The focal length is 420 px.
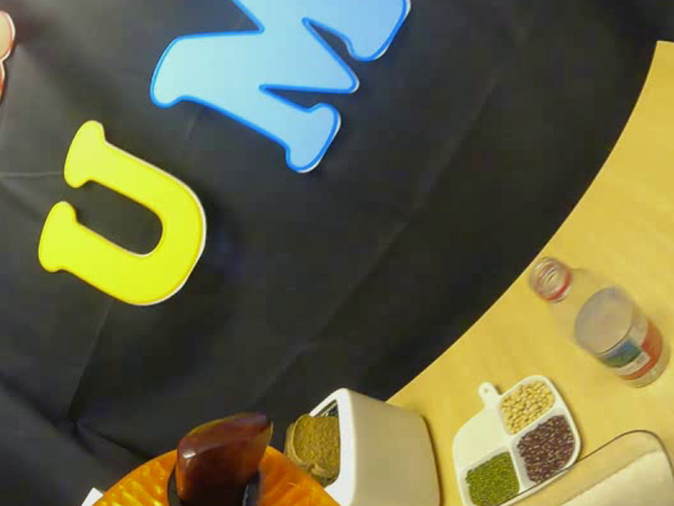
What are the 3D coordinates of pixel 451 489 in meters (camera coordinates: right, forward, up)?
(0.184, 0.459, -0.347)

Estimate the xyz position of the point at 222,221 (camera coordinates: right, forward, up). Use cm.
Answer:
(-17.0, 60.0, 5.4)

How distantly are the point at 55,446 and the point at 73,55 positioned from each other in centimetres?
91.3

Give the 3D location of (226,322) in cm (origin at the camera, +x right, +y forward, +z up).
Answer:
(-18.2, 66.2, -13.4)

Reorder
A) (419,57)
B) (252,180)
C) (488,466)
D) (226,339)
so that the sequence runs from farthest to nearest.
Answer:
(226,339)
(252,180)
(419,57)
(488,466)

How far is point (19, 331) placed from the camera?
677mm

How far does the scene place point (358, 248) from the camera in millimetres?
612

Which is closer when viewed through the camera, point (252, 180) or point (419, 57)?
point (419, 57)

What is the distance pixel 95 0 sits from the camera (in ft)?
1.501

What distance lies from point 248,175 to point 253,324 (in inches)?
10.85

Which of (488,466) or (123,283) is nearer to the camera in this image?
(488,466)

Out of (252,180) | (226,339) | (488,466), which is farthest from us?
(226,339)

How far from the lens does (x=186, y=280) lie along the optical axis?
63.6 cm

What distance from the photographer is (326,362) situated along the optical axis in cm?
68.5

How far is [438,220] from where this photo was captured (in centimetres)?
59.1

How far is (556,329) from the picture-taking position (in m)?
0.497

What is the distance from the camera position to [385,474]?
41.8cm

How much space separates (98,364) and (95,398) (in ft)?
0.375

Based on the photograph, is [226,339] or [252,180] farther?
[226,339]

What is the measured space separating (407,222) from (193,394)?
533 mm

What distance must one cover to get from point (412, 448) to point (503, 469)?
13.3cm

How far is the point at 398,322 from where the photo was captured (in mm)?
655

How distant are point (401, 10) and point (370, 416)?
0.607 metres
